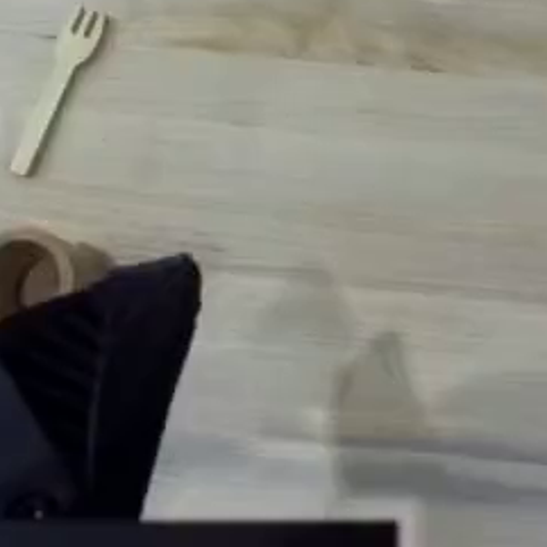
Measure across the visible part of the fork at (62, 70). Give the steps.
True span ≈ 10.9 cm
Opposite edges: (10, 168), (93, 12)
Span in pixels = √((93 − 10)² + (168 − 12)²) = 177 px
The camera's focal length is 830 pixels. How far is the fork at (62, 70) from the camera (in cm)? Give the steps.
Distance from the camera = focal length × true span / span in pixels = 830 × 10.9 / 177 = 51.1 cm
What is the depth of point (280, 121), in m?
0.50
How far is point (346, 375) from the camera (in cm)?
46.9
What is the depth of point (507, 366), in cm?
46.9
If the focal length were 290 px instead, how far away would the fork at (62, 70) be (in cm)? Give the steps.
Distance from the camera = focal length × true span / span in pixels = 290 × 10.9 / 177 = 17.9 cm
